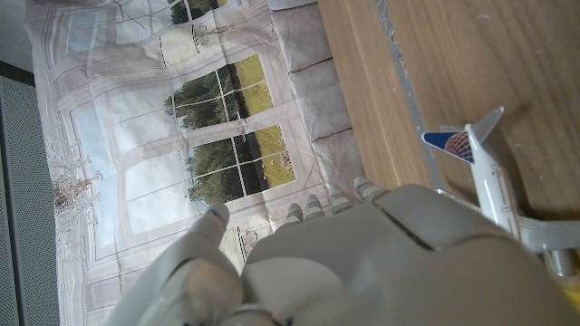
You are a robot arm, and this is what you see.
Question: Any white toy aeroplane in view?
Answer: Yes

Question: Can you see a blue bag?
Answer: No

